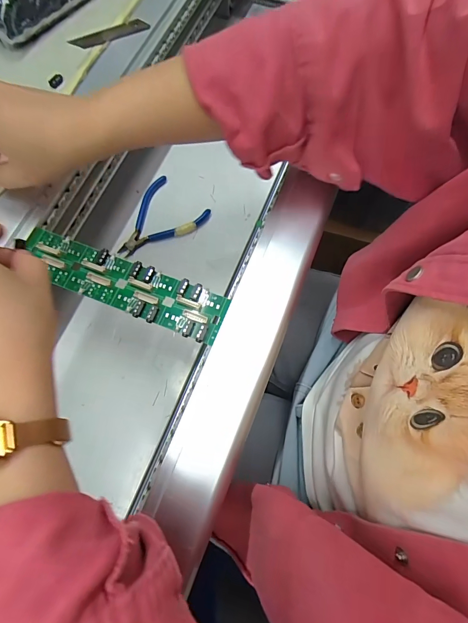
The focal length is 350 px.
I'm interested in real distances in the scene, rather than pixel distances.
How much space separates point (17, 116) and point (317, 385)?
0.350 meters

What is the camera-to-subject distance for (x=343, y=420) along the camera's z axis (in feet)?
0.936

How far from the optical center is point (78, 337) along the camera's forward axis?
14.30 inches

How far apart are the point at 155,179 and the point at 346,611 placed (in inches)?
17.41

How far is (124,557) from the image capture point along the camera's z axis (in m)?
0.140

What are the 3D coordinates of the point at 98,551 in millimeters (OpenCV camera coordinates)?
(-54, 95, 136)

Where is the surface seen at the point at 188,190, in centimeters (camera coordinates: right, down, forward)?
(-5.9, -16.0, 45.4)

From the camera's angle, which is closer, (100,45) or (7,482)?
(7,482)

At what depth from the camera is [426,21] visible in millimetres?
198

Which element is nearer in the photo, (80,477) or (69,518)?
(69,518)

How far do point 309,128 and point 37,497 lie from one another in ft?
0.866

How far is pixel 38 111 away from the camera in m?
0.225

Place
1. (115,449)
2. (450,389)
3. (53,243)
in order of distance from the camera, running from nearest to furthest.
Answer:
(450,389), (53,243), (115,449)

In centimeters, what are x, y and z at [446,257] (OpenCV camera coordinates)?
(13.1, -3.3, 21.3)

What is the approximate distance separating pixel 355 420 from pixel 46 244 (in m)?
0.299

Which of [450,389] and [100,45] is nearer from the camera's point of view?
[450,389]

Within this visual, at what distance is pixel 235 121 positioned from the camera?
9.22 inches

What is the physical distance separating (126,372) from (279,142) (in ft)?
0.867

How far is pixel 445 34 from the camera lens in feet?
0.621

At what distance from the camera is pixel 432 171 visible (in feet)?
0.785

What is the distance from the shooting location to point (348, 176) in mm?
266

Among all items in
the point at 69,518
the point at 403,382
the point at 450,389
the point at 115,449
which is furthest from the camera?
the point at 115,449

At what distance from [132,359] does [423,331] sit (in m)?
0.276
